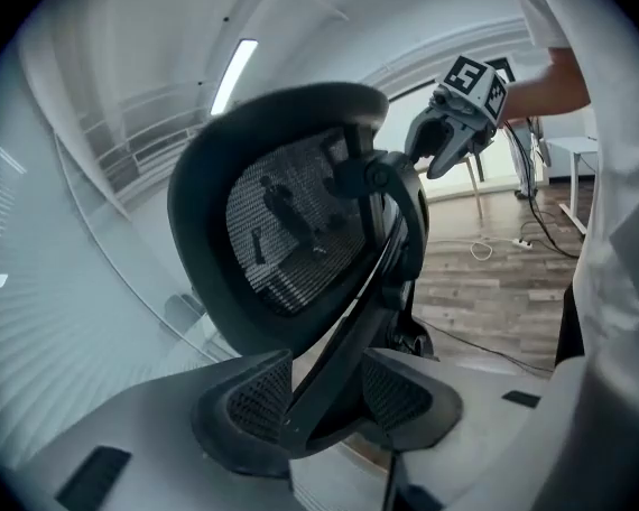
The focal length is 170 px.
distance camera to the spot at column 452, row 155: 0.179 m.
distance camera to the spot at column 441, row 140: 0.219 m.
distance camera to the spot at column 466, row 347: 0.746 m.
